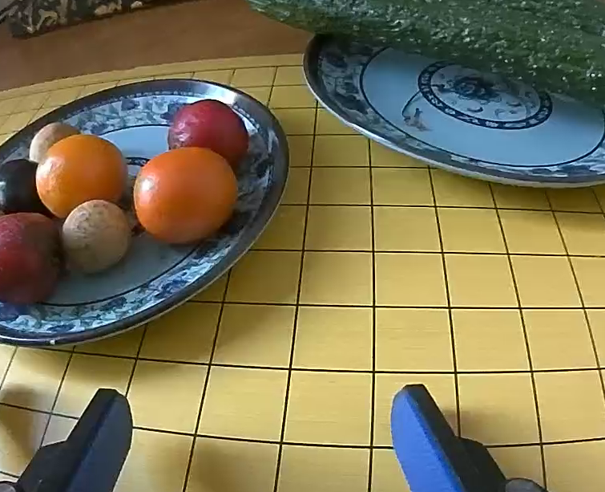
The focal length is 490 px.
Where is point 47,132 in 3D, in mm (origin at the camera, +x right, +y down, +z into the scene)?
(-106, -49, 184)

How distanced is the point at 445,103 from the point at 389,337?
0.123 meters

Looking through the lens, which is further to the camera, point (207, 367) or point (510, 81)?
point (510, 81)

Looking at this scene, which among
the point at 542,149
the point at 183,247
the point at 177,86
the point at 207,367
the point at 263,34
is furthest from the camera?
the point at 263,34

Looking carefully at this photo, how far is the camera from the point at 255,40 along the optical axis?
0.961ft

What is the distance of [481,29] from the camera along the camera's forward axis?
0.604 ft

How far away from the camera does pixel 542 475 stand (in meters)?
0.109

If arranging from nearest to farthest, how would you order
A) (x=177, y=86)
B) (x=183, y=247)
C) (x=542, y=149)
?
(x=183, y=247) < (x=542, y=149) < (x=177, y=86)

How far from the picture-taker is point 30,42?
36.1cm

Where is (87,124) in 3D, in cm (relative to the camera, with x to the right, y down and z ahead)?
(-10.4, -6.1, 22.1)

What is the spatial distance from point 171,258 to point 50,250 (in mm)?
41

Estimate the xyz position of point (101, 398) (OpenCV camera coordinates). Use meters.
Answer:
(-0.046, 0.035, 0.102)

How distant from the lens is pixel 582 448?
0.112m

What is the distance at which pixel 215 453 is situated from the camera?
0.120m

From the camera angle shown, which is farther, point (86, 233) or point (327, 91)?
point (327, 91)

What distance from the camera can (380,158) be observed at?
19.8 centimetres

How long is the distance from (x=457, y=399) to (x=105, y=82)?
25.5 cm

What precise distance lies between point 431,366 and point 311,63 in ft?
0.487

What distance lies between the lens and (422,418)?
0.095 metres

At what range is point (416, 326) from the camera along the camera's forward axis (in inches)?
5.65

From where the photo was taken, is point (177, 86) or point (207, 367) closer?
point (207, 367)

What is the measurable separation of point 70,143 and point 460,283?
0.472 ft

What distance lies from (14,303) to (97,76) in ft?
0.604
